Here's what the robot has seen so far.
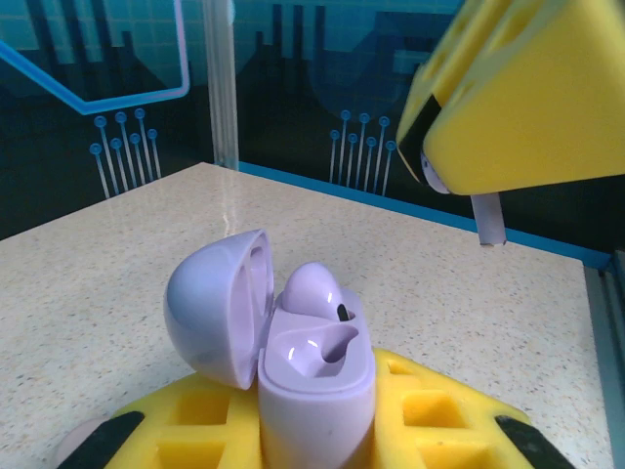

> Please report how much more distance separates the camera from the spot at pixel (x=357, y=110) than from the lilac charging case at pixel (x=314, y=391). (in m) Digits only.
0.616
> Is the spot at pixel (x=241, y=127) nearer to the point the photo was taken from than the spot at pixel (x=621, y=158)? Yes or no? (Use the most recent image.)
No.
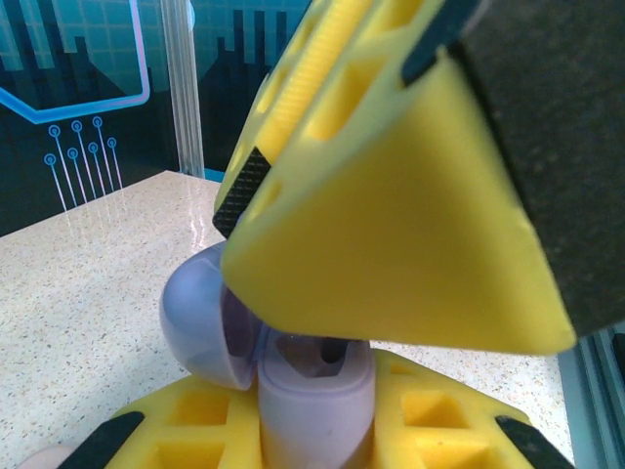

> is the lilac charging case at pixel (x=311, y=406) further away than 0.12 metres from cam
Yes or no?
No.
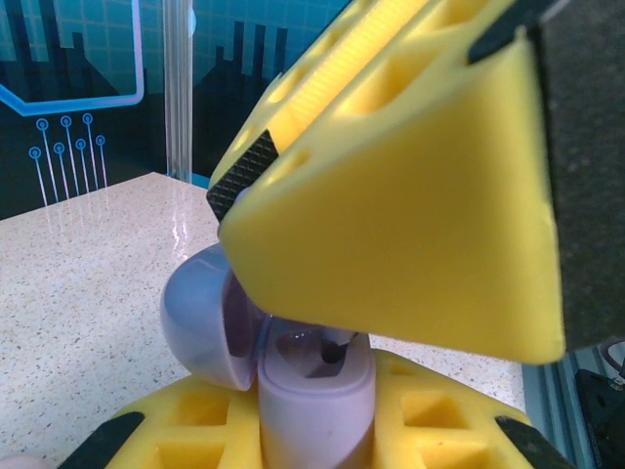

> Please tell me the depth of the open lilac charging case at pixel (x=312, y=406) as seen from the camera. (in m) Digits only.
0.059
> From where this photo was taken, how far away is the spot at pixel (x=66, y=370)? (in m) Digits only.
0.336
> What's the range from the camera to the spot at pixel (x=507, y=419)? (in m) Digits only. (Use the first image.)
0.066
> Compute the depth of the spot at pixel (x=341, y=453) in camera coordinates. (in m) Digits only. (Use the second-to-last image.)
0.060
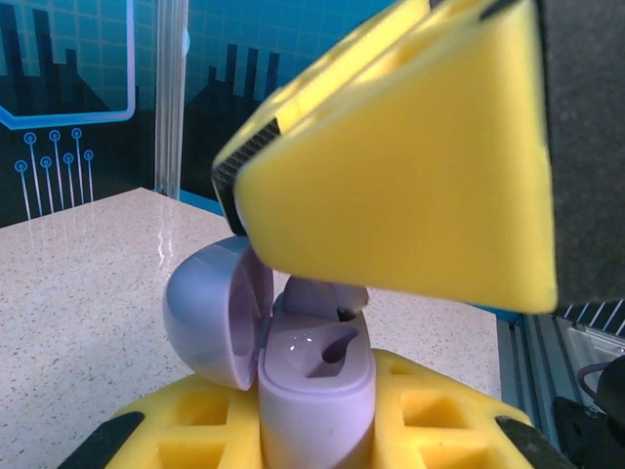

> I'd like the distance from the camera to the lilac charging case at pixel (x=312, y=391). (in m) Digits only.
0.063
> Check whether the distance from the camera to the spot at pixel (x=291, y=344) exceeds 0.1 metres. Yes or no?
No.
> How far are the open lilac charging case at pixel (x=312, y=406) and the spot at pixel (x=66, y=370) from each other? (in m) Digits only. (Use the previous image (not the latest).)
0.366
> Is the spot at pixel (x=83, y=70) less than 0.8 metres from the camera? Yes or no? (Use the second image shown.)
Yes.
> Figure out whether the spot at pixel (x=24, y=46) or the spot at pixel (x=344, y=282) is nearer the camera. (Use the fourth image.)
spot at pixel (x=344, y=282)
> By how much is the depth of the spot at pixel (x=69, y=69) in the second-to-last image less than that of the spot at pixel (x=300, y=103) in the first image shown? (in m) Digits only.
0.158
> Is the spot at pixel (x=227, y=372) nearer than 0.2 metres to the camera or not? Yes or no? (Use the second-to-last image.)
Yes.
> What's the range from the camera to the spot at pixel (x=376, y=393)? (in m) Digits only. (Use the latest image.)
0.075
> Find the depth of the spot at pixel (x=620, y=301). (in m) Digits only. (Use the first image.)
0.475
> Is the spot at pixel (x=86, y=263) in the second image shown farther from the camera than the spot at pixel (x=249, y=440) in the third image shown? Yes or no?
Yes.
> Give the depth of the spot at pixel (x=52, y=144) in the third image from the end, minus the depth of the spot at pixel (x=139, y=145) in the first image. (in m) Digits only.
-0.100
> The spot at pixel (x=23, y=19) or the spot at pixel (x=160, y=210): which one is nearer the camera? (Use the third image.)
spot at pixel (x=23, y=19)
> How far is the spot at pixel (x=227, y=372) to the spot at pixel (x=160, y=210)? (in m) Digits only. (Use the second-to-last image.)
0.625
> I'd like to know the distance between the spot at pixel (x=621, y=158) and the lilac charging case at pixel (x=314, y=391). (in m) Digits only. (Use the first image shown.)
0.065
